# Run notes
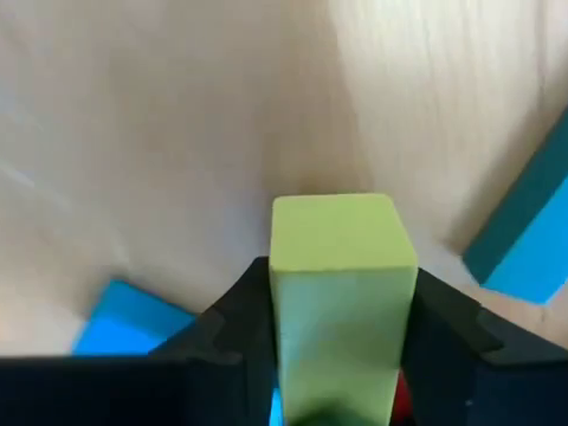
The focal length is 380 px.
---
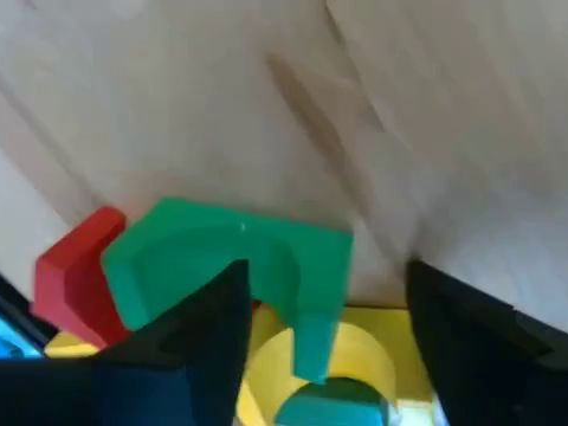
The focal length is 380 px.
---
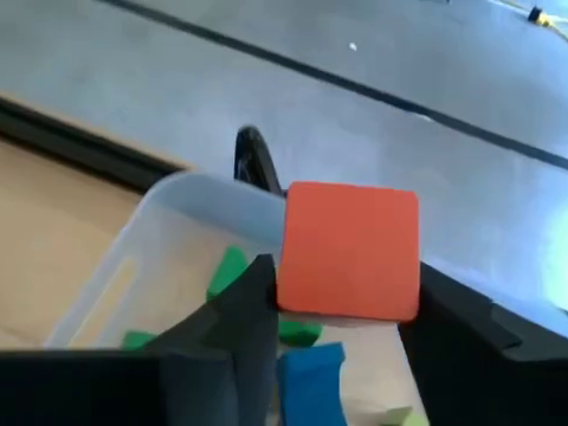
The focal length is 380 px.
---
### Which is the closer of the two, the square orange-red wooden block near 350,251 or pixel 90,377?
Pixel 90,377.

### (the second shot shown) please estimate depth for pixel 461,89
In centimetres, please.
7.7 centimetres.

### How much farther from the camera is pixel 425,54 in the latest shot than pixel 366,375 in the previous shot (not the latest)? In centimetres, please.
178.0 centimetres.

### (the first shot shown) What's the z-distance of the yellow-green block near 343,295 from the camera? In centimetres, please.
7.8 centimetres.

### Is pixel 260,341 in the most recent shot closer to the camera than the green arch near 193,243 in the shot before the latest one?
Yes.

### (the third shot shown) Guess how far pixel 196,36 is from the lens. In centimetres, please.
168.4 centimetres.

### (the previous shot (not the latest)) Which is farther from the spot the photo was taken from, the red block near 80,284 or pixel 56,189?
Pixel 56,189.

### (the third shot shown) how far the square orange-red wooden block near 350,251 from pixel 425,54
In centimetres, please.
209.8 centimetres.

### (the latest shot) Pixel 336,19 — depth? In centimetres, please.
192.4 centimetres.

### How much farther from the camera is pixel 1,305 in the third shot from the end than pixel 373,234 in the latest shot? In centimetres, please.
4.3 centimetres.

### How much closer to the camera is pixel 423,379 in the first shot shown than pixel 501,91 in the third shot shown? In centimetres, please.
176.5 centimetres.

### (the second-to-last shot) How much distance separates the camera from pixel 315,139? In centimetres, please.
9.5 centimetres.

